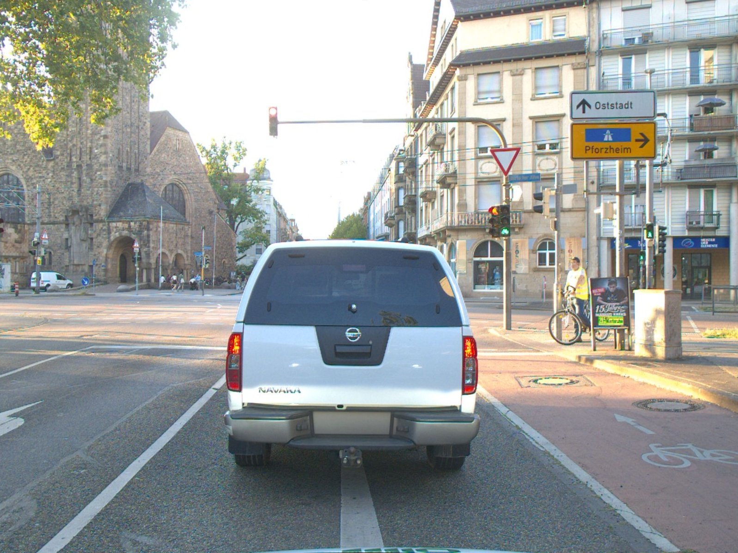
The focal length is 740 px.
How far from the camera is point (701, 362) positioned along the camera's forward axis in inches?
427

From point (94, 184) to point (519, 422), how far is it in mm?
75605

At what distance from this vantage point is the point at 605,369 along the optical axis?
36.7 feet

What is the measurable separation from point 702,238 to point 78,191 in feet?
197

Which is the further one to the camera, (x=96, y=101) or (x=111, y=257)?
(x=111, y=257)

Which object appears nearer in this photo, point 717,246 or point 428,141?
point 717,246

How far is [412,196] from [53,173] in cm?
3812

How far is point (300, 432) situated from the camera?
493 cm

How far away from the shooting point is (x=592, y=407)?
27.6ft

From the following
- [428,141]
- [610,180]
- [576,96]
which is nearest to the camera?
[576,96]

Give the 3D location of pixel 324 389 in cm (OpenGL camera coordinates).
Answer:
(-30, -72, -496)

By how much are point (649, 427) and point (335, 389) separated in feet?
12.5

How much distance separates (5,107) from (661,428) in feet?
81.7

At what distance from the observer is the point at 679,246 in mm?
46975

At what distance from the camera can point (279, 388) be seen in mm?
4965

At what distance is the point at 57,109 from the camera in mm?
25191

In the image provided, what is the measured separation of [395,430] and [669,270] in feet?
151

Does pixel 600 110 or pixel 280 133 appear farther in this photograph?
pixel 280 133

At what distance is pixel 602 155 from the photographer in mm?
13210

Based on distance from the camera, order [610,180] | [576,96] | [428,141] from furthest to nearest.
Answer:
[428,141] > [610,180] > [576,96]

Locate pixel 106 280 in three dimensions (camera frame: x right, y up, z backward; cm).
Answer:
(-2682, -39, -7580)

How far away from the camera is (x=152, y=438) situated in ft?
22.2

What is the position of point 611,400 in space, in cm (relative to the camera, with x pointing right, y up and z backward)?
(285, -139, -878)
